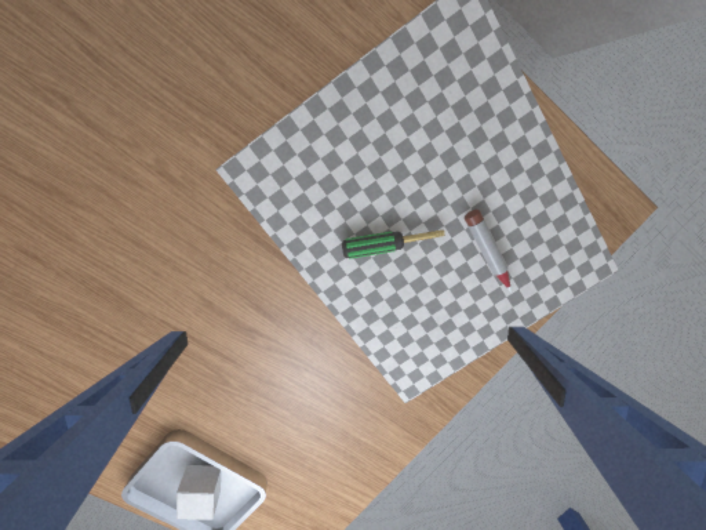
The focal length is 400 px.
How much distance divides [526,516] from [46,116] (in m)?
1.785

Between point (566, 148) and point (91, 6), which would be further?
point (566, 148)

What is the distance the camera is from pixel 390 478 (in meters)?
0.536

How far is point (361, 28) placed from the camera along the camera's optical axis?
0.361m

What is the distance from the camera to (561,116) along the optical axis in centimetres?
40.0

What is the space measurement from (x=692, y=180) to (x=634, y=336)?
1.576 ft

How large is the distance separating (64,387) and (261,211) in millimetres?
306

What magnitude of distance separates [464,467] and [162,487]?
1.142 metres

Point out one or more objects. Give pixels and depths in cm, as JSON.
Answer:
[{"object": "block", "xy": [199, 493], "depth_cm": 46.4}, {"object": "tray", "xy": [173, 464], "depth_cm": 49.8}, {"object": "screwdriver", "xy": [382, 243], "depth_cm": 40.7}, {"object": "marker", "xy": [488, 246], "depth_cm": 41.9}]

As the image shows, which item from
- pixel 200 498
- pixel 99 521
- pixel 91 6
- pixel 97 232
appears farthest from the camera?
pixel 99 521

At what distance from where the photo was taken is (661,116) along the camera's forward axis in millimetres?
1039

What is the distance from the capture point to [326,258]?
42.8 centimetres

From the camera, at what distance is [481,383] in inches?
19.59

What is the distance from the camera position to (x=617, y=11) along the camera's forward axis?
27.56 inches

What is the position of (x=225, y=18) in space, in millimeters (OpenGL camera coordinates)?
(-111, 214, -351)

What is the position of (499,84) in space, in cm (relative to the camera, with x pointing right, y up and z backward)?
(14.0, 17.2, -38.5)

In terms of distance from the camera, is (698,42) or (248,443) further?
(698,42)

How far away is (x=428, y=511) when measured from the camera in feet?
4.693
